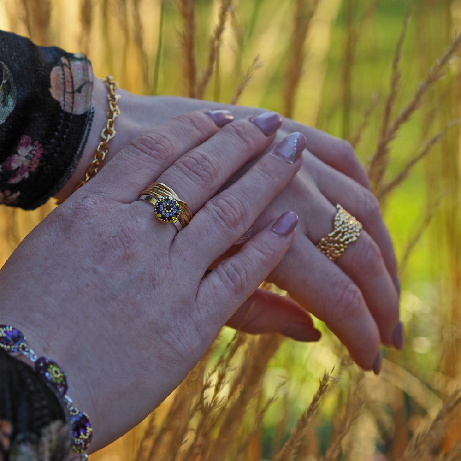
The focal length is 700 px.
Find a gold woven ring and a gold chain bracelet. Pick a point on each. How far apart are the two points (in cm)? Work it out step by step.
Gold woven ring: at (340, 234), depth ≈ 29.9 cm
Gold chain bracelet: at (104, 132), depth ≈ 29.9 cm
Gap in the image plane ≈ 11.0 cm
Depth gap = 29.9 − 29.9 = 0.0 cm
Distance = √(gap in the image plane² + depth gap²) = √(11.0² + 0.0²) = 11.0 cm
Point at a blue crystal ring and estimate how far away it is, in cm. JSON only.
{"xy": [167, 205], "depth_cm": 26.4}
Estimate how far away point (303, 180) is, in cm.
30.5
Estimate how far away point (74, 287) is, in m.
0.24
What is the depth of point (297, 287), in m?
0.29
